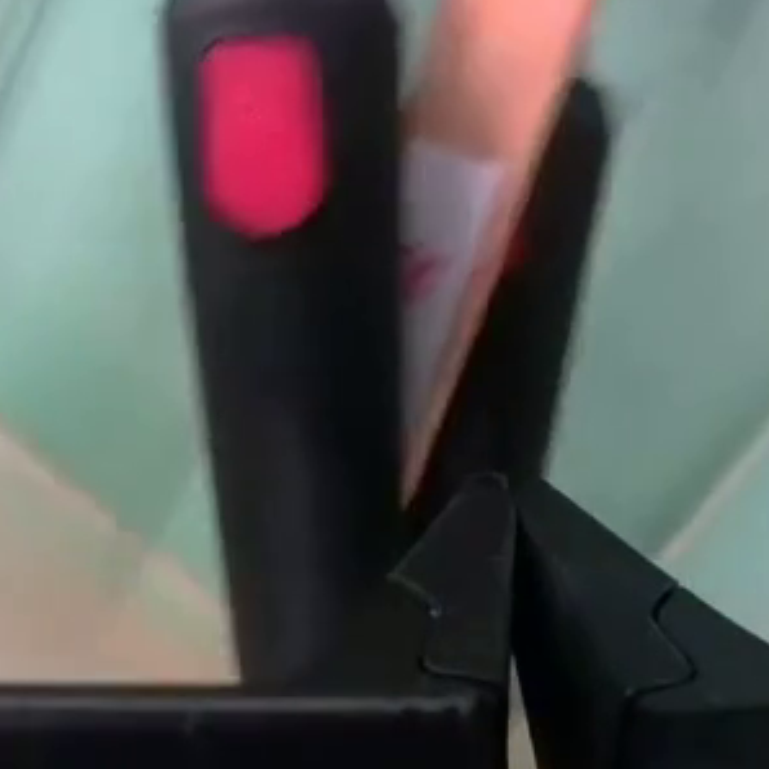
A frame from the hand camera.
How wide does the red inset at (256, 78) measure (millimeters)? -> 12
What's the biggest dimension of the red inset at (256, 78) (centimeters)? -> 1.9
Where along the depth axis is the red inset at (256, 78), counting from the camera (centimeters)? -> 8.1
